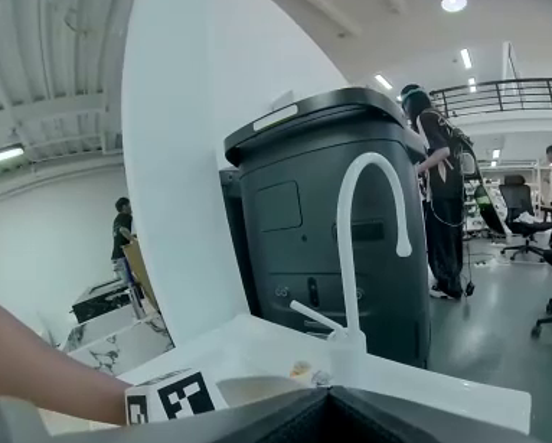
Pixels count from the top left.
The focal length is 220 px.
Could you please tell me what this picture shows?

It shows a wide-angle view of a white sink with a curved white faucet, a large dark plastic bin behind it, and people in a bright indoor workspace.

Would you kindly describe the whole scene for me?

A white sink with a tall curved faucet sits in front of a large dark bin and a white partition. An arm and a black-and-white square marker are visible near the bottom left. In the background, people stand in a large indoor space with office chairs, ceiling lights and a railing on an upper level.

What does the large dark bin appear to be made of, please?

Plastic

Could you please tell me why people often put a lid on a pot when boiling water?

A lid keeps the heat in, so the water boils faster.

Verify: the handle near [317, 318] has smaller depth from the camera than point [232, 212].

Yes

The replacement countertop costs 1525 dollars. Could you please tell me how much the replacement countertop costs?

1525 dollars

